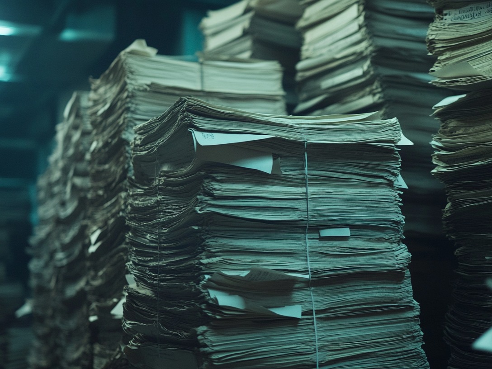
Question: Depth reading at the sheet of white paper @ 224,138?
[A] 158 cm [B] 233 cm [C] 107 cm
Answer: C

